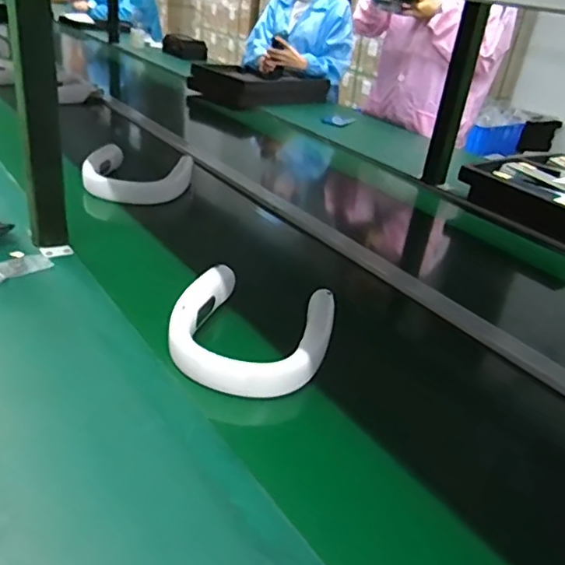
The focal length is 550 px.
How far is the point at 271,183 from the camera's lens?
2.430 meters

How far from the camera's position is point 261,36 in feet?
7.578

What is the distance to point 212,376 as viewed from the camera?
2.028 feet

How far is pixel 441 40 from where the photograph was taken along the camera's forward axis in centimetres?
175.6

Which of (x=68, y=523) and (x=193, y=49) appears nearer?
(x=68, y=523)

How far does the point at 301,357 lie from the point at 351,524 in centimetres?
55.2

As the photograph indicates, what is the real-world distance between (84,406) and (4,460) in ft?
0.283

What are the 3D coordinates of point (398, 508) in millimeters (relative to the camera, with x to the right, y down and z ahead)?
(205, 400, 981)

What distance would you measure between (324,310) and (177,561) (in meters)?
0.347

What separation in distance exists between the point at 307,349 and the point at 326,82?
1688 millimetres

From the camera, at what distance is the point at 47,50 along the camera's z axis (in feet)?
2.286

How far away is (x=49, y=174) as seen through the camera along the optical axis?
766 mm

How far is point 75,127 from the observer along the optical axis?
173.1 cm

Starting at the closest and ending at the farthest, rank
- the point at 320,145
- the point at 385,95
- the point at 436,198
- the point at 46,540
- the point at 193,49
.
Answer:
the point at 46,540, the point at 436,198, the point at 385,95, the point at 320,145, the point at 193,49

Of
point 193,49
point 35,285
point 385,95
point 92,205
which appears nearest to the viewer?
point 35,285

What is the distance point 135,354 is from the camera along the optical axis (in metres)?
0.634

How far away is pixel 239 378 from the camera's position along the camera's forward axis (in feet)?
2.022

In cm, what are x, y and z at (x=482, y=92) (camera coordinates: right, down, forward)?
(66.0, -62.7, 183.2)

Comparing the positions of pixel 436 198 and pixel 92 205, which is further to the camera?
pixel 436 198

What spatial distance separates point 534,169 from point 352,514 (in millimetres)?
899

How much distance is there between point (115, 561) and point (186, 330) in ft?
0.892

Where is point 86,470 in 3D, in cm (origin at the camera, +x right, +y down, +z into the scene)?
(-16.9, 16.2, 47.9)

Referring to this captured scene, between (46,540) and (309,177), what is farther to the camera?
(309,177)
